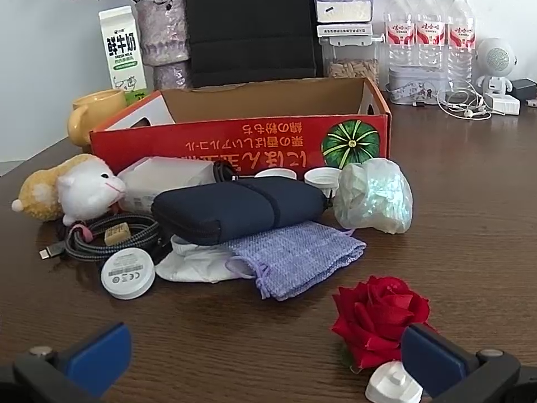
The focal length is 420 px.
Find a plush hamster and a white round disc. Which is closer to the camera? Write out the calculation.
Plush hamster: pixel (71, 191), depth: about 33.6 cm
White round disc: pixel (128, 273), depth: about 28.7 cm
Depths: 28.7 < 33.6
Closer: white round disc
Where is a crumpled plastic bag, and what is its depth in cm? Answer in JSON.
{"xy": [372, 195], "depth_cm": 30.0}
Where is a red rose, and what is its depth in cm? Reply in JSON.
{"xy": [381, 317], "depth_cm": 20.4}
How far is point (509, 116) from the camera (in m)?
0.617
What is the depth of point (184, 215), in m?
0.270
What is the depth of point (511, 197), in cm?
36.5
